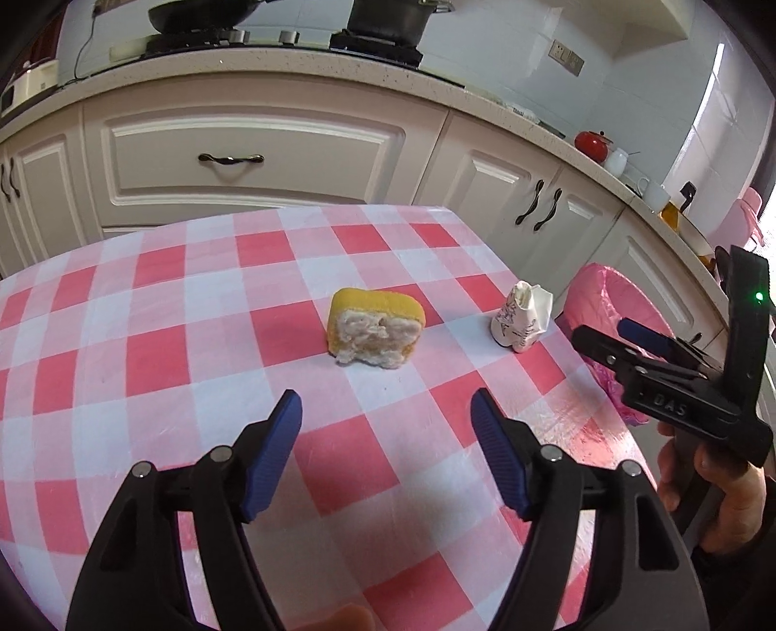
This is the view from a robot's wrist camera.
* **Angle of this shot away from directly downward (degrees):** 45
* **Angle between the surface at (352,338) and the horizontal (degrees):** 88
